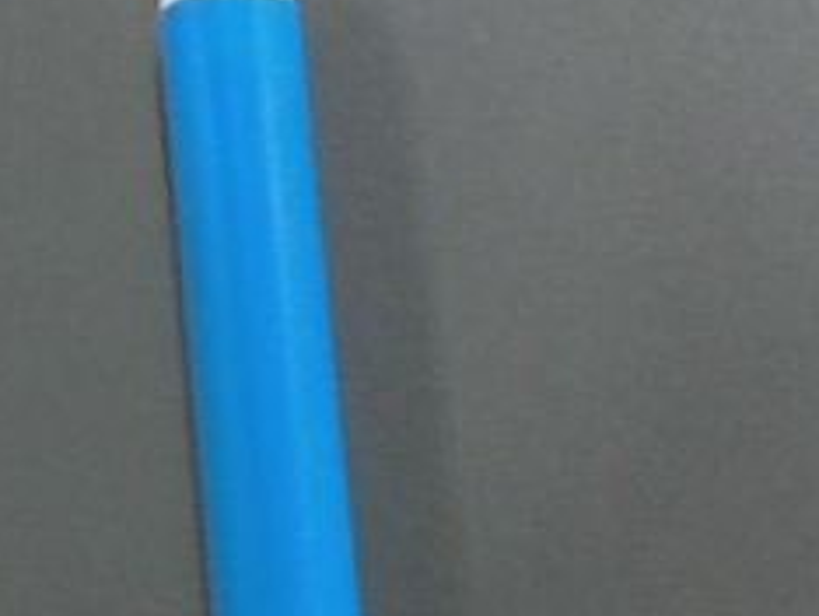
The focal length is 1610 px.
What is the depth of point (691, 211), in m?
0.18
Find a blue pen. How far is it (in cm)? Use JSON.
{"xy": [239, 148], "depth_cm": 16.9}
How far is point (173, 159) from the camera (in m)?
0.17
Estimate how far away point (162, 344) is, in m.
0.18
